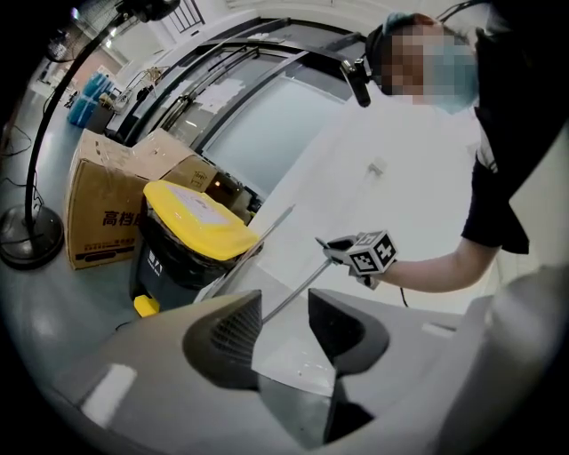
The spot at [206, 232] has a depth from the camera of 11.6in.
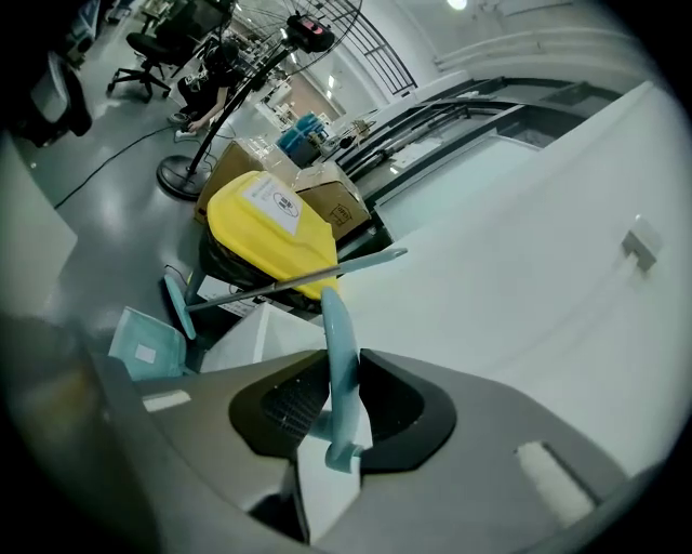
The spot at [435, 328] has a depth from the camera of 10.1in.
